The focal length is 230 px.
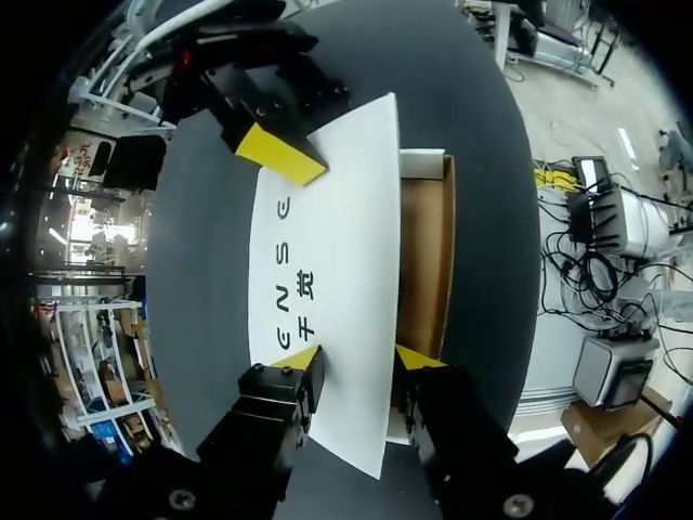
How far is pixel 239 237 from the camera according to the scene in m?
0.241

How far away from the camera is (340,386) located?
0.358 ft

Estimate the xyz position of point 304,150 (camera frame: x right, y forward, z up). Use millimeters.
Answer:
(-23, 89, 52)

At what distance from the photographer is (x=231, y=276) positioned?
0.246 meters

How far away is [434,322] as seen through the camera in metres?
0.149

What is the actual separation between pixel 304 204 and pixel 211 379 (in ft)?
1.061

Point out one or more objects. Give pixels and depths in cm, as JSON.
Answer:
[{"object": "lid", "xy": [325, 270], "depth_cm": 11.2}]

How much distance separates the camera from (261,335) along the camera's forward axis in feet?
0.492

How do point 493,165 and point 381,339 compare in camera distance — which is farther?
point 493,165

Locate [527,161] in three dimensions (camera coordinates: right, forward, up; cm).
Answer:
(14.2, 13.4, 8.8)

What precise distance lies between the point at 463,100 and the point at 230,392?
1.470 feet

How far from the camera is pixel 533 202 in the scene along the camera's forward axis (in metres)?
0.134

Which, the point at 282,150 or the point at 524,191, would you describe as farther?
the point at 524,191

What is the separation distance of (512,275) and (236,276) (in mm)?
276

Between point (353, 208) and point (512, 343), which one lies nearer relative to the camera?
point (353, 208)

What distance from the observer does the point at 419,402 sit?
0.066m

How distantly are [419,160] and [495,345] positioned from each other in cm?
14.4

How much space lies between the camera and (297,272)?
0.124m
